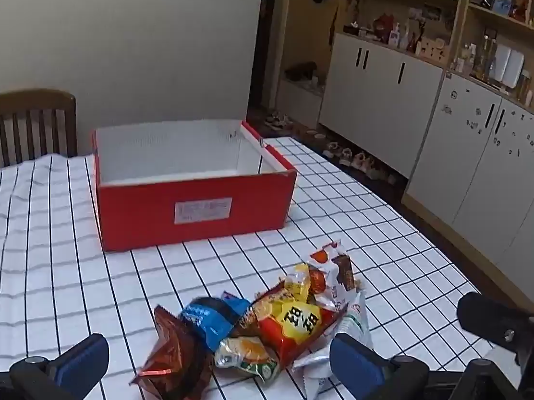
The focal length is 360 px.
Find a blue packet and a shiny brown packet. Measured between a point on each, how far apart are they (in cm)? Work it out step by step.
Blue packet: pixel (214, 316), depth ≈ 35.0 cm
Shiny brown packet: pixel (176, 370), depth ≈ 29.2 cm
Gap across the image ≈ 4.9 cm
Depth gap = 35.0 - 29.2 = 5.8 cm
Distance = sqrt(gap across the image^2 + depth gap^2) = sqrt(4.9^2 + 5.8^2) = 7.6 cm
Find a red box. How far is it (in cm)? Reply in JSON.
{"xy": [246, 196], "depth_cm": 48.8}
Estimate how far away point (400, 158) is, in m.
2.105
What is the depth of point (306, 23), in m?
2.705
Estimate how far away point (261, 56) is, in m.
2.954
